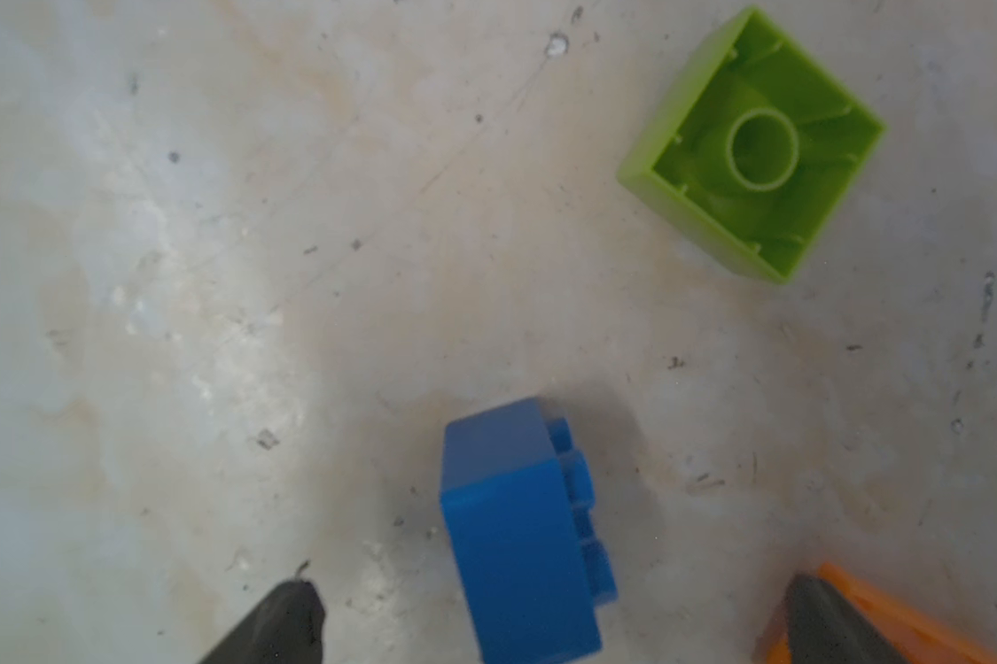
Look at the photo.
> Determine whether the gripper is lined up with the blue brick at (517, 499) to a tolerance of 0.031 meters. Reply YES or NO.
YES
